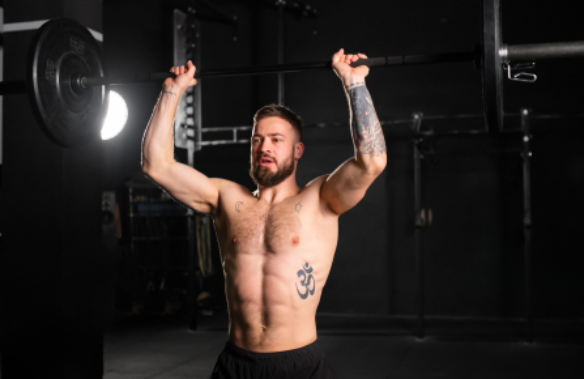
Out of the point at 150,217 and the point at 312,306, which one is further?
the point at 150,217

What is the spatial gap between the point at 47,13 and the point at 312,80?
358cm

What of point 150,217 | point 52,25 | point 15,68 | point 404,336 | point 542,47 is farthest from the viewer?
point 150,217

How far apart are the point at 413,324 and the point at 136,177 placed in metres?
3.01

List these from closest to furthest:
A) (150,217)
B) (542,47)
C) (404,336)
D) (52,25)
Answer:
(542,47) < (52,25) < (404,336) < (150,217)

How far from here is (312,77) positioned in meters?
6.61

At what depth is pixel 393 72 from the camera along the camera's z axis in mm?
6323

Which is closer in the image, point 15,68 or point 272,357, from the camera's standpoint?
point 272,357

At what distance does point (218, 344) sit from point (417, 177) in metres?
2.08

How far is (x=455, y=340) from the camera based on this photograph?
524 cm

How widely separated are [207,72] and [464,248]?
440 centimetres

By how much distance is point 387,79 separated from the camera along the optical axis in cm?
635

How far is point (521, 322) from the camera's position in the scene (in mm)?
5868

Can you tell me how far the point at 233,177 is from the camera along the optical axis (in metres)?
6.77

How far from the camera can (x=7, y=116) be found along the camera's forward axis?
11.2 feet

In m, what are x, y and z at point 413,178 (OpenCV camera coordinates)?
(1.16, -0.11, 6.27)

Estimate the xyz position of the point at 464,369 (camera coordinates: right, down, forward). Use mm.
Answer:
(1154, 1201, 4390)

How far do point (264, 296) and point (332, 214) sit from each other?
35cm

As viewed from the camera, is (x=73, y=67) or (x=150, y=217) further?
(x=150, y=217)

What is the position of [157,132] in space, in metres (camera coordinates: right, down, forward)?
(-0.45, -0.19, 2.21)

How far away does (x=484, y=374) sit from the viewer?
13.9 ft

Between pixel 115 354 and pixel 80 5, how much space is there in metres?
2.74

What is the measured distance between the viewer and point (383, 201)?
20.8 feet
